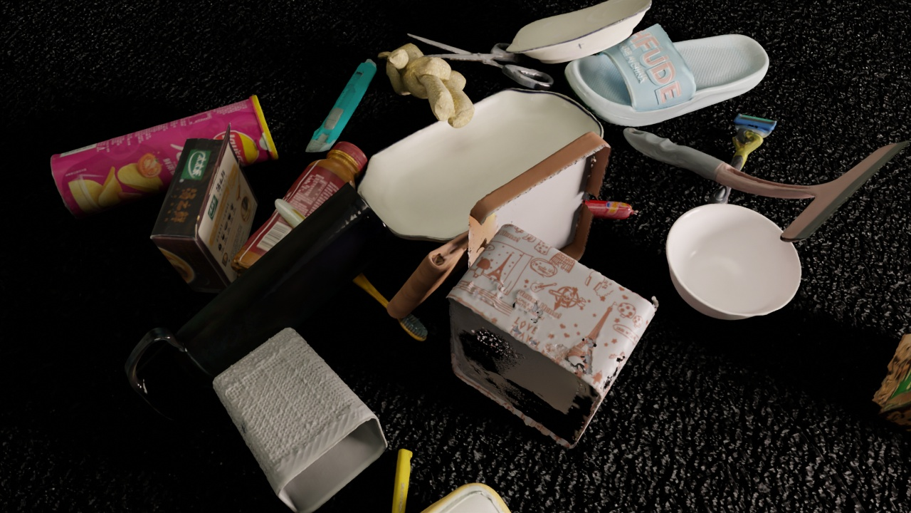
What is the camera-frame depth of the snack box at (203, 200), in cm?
61.4
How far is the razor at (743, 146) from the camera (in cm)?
70.6
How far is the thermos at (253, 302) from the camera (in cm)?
55.4
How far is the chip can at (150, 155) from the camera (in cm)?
68.5
